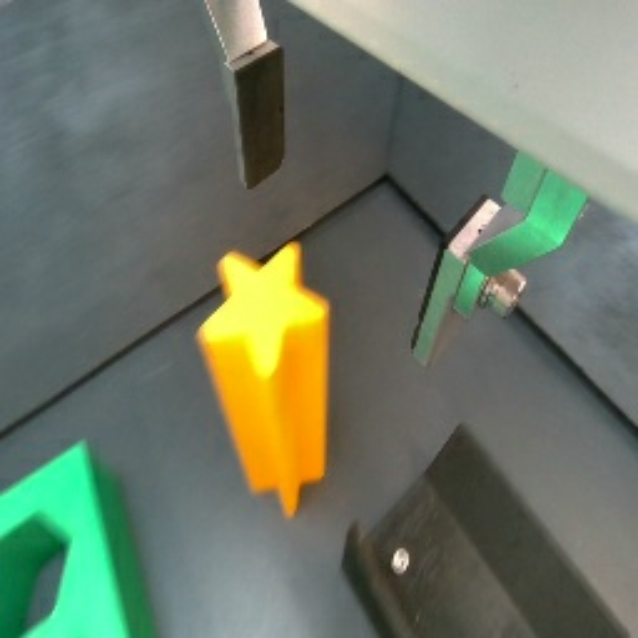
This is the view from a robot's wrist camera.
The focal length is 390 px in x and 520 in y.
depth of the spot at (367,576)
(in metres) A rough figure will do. Roughly 0.20 m from the viewpoint.
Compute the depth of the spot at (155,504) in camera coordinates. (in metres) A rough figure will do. Depth: 0.28 m.
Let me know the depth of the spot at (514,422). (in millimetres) Depth: 304 mm.
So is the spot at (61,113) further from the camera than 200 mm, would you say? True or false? true
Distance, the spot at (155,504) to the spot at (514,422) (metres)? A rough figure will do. Around 0.28 m, point to point.
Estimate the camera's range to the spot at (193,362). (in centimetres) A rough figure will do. That's 33 cm.
